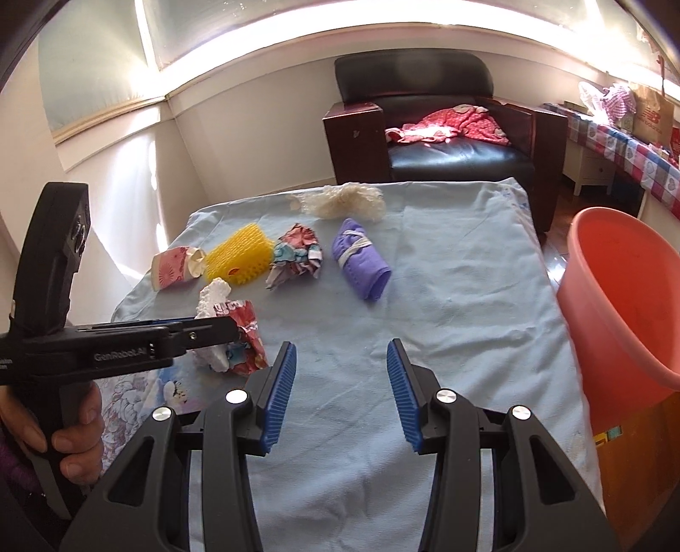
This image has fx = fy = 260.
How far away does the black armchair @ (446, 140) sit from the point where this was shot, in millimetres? Depth: 866 millimetres.
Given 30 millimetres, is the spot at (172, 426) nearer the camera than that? No
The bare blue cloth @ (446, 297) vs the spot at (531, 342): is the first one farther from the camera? Yes
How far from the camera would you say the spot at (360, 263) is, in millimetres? Roughly 215 millimetres from the viewpoint.
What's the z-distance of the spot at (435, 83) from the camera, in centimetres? It's about 93.8 centimetres away.
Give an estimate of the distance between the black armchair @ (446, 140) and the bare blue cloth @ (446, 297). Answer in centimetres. The distance is about 93.4 centimetres.
